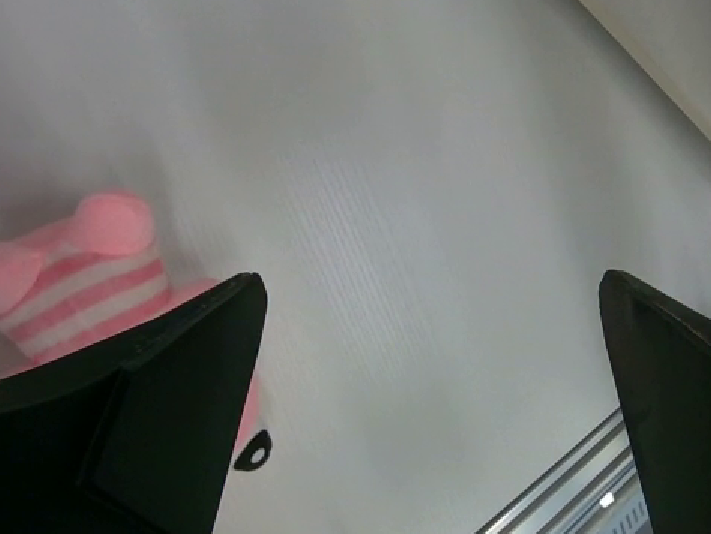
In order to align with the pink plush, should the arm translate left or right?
Left.
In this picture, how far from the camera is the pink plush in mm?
Approx. 301 millimetres.
